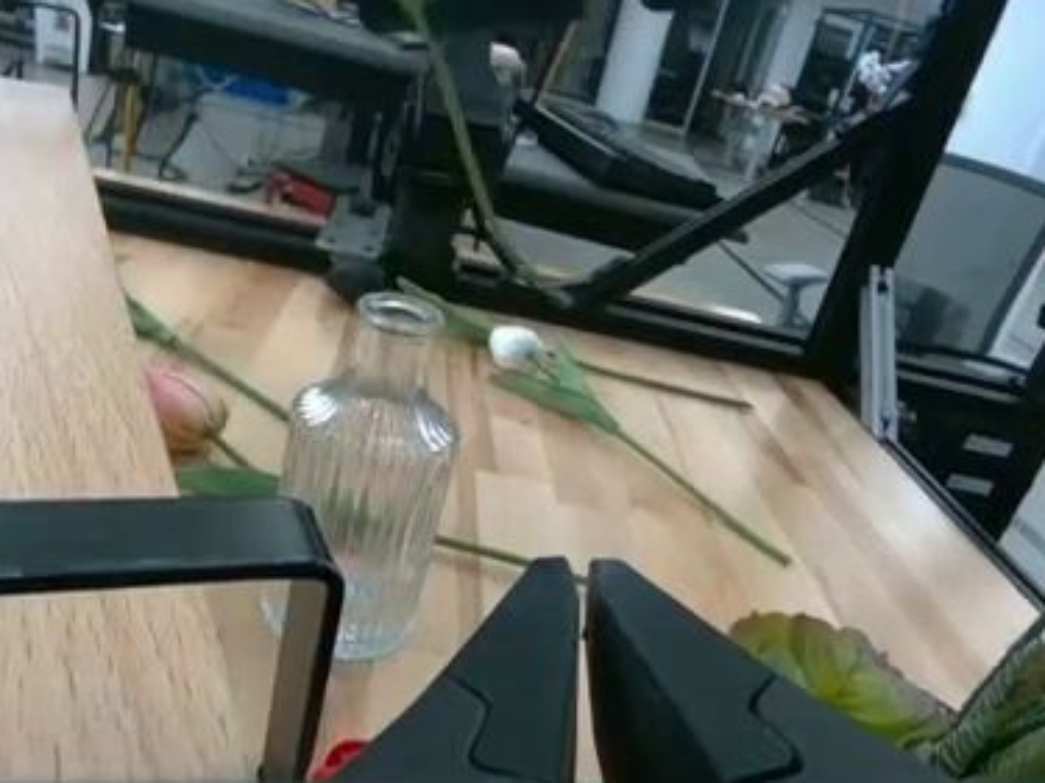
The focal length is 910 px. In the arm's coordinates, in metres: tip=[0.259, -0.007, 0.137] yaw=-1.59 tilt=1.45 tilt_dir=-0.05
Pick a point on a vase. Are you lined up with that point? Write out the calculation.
Vase: at (372, 433)
Spot straight below the gripper: (543, 714)
Gap right in the image ≈ -0.037 m
Gap up in the image ≈ 0.205 m
Image right, in the arm's axes = (cos(yaw), sin(yaw)) = (cos(-1.59), sin(-1.59)) = (-0.019, -1.000)
Image up, in the arm's axes = (-sin(yaw), cos(yaw)) = (1.000, -0.019)
Move = gap right · image right + gap up · image up = -0.037 · (-0.019, -1.000) + 0.205 · (1.000, -0.019) = (0.206, 0.033) m
New position = tip + move = (0.259, -0.007) + (0.206, 0.033) = (0.465, 0.026) m
Length of the move = √(0.206² + 0.033²) = 0.209 m
Lined up (within 0.02 m)? 0.209 ≥ 0.02, so no
